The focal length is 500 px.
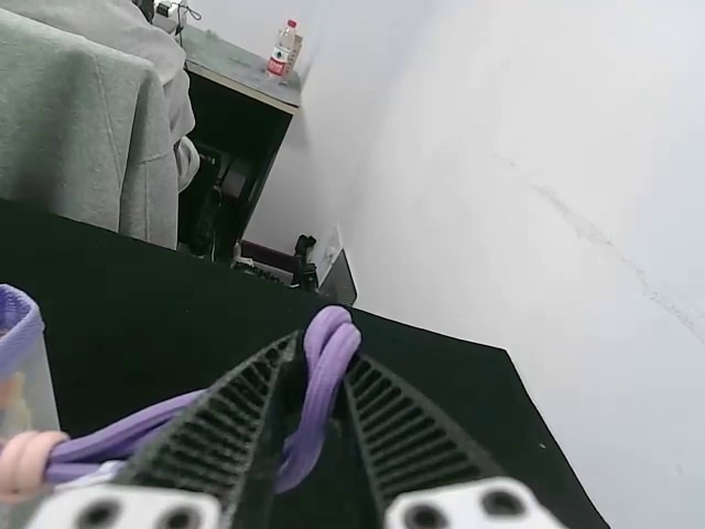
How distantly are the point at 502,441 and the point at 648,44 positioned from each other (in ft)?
2.084

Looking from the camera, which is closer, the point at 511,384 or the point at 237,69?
the point at 511,384

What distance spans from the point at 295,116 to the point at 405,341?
150.7 centimetres

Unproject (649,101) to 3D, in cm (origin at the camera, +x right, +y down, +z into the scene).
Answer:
(44.6, -23.0, 73.0)

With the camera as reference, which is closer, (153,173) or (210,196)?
(153,173)

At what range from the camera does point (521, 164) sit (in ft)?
3.182

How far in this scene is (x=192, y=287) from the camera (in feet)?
1.869

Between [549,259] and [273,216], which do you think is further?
[273,216]

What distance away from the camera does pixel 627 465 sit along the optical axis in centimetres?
60.5

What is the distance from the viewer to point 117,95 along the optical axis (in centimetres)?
62.0

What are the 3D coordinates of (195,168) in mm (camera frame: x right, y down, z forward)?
(-410, -244, 1346)

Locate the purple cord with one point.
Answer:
(331, 330)

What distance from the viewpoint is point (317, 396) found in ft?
0.382

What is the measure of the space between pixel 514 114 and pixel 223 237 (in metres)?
1.504

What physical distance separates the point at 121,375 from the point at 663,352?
0.608 meters

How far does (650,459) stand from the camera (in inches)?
22.90

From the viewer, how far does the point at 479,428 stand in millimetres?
573

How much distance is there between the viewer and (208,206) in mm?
2075
